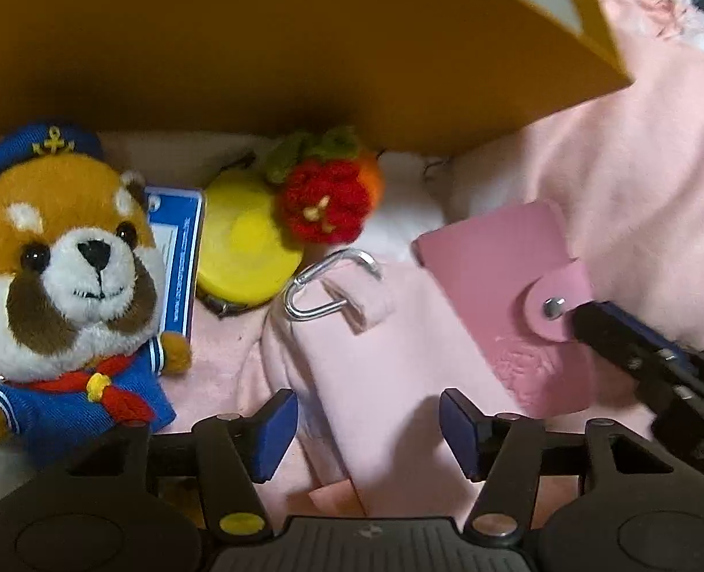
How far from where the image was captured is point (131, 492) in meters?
0.062

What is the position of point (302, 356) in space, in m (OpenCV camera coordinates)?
(-0.019, 0.026, 0.158)

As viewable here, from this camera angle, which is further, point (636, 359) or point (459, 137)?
point (459, 137)

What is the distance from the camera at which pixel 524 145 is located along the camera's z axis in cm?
19.6

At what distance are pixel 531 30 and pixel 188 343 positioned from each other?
0.501 feet

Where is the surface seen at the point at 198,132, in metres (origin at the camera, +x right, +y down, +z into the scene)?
(-0.062, -0.061, 0.157)

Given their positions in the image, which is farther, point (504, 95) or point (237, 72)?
point (504, 95)

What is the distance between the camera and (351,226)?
0.165 meters

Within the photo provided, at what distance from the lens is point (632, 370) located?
139 millimetres

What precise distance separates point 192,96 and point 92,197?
0.171ft

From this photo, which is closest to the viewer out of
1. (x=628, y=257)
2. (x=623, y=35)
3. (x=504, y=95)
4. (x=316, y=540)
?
(x=316, y=540)

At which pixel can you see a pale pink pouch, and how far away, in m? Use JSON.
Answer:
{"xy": [368, 338], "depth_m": 0.166}

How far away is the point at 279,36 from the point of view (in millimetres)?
105

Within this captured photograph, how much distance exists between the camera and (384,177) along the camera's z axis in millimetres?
217

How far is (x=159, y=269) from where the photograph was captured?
0.120 meters

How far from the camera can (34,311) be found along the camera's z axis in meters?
0.081

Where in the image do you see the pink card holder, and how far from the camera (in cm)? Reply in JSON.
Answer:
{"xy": [507, 310], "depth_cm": 19.3}

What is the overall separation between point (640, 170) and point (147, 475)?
0.236m

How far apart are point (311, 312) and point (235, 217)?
48 millimetres
